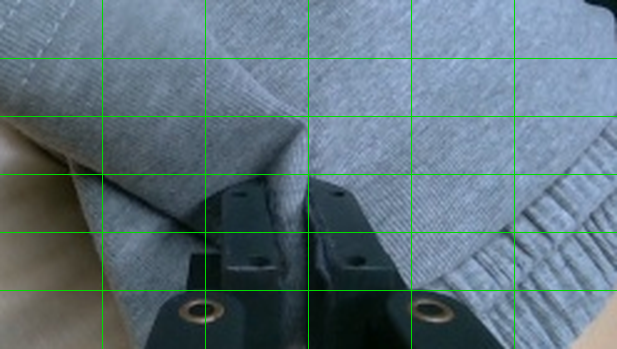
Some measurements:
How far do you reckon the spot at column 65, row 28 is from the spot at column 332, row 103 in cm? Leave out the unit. 5.3
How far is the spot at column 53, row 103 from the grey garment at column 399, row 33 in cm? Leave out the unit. 7.4
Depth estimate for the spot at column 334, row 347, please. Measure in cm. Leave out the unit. 7.9
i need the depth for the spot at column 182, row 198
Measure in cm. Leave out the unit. 9.7
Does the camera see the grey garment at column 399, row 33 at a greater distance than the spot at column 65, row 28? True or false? True.
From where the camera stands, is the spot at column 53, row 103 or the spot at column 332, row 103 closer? spot at column 53, row 103
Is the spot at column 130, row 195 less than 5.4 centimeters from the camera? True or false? False.
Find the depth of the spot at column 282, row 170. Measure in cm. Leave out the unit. 10.1
